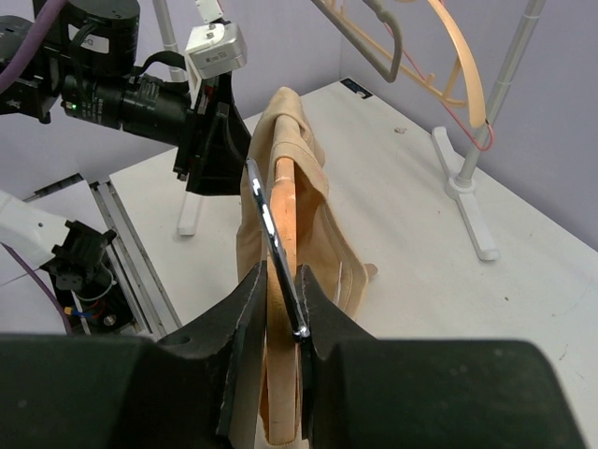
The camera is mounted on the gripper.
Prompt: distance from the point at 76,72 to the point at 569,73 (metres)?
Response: 0.698

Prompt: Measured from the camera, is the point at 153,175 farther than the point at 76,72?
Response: Yes.

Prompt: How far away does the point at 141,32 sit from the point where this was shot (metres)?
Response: 0.708

